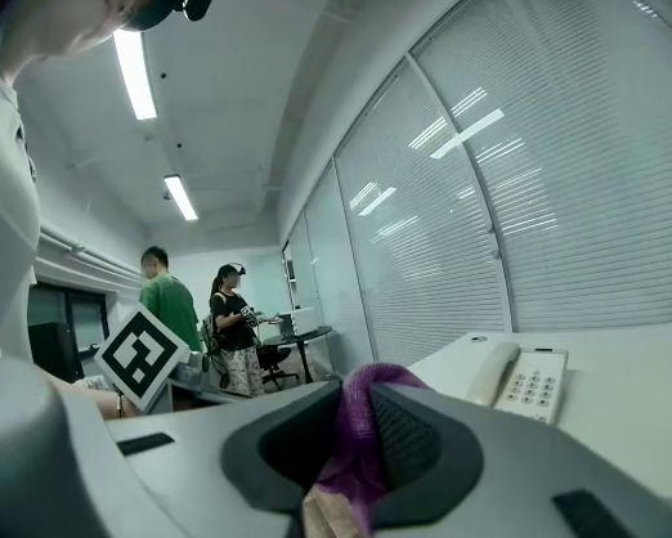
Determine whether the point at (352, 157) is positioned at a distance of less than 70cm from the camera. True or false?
false
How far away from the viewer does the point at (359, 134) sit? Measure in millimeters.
1425mm
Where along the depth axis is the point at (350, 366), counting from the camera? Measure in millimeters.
2019mm
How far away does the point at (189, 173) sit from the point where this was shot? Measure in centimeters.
287cm
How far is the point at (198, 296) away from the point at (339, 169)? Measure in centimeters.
403cm
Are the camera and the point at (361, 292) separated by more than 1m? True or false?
true
